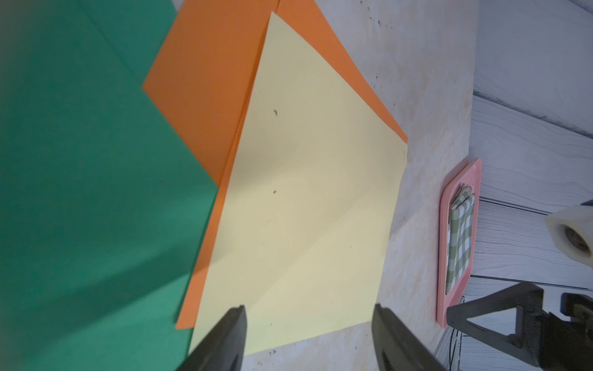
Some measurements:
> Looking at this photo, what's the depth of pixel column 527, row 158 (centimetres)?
Roughly 41.2 centimetres from the viewpoint.
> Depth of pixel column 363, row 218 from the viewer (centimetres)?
Roughly 19.9 centimetres from the viewpoint.
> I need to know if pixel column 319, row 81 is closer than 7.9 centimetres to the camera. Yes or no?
No.
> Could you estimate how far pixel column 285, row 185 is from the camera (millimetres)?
133 millimetres, roughly.
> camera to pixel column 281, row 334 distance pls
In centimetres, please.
I'd say 14.8 centimetres.
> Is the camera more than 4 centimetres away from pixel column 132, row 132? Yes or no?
Yes.
